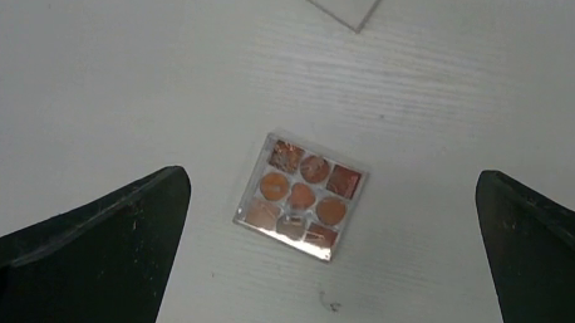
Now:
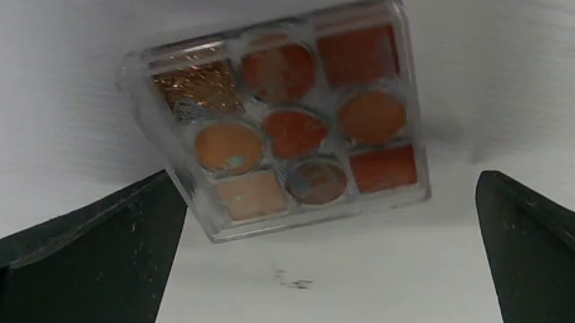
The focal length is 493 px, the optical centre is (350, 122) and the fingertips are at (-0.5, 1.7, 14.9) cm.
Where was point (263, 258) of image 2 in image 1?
[313, 280]
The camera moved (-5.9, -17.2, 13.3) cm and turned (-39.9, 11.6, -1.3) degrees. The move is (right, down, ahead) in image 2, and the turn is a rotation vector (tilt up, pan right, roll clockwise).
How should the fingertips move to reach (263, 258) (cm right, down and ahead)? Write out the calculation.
Match in image 1: (313, 280)
Lens distortion: small
Corrected for the turn = (313, 280) rotated by (39.9, -11.6, 1.3) degrees = (203, -83)
Shift in y = -83 − 258 = -341 px
Pixels from centre = -83 − 122 = -205 px
Depth = (focal length × move down − pixels from centre × move ahead) / shift = (493 × (-17.2) − (-205) × 13.3) / (-341) = (-8479.6 − (-2726.5)) / (-341) = -5753.1 / (-341) = 16.9 cm
Right of the camera = (x − centre x) × depth / focal length = (263 − 350) × 16.9 / 493 = -3.0 cm
Down from the camera = (y − centre y) × depth / focal length = (258 − 122) × 16.9 / 493 = 4.7 cm
Offset = (right, down, depth) − fingertips = (-3.0, 4.7, 16.9) − (-0.5, 1.7, 14.9) = (-2.5, 3.0, 2.0) cm
Between the fingers? no
